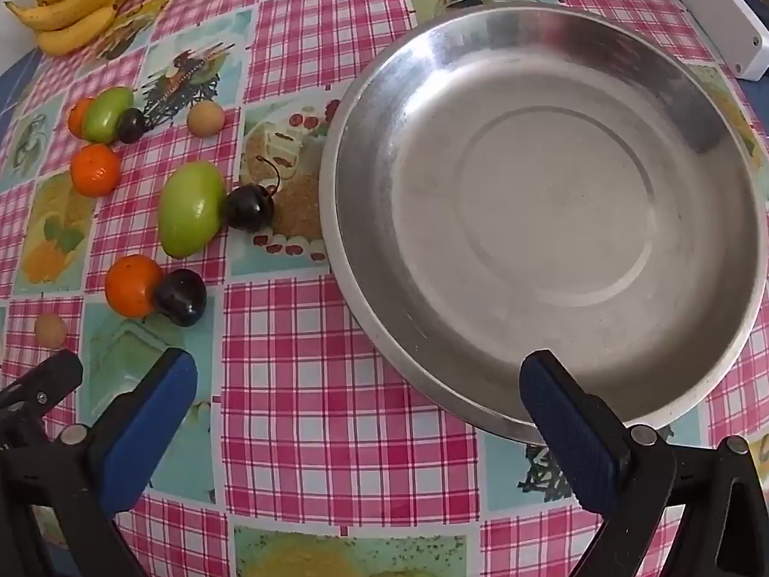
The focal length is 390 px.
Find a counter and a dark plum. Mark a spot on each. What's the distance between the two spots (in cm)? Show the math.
Counter: at (349, 360), depth ≈ 17.7 cm
Dark plum: at (250, 205), depth ≈ 19.4 cm
Offset across the image ≈ 8.9 cm
Depth offset = 19.4 - 17.7 = 1.7 cm
Distance = √(offset across the image² + depth offset²) = √(8.9² + 1.7²) = 9.1 cm
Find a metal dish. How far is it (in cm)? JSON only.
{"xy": [543, 202], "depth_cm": 18.3}
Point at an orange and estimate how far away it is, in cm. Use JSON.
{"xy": [133, 296], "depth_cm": 18.7}
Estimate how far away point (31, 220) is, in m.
0.28
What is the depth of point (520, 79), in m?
0.21
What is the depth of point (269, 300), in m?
0.20
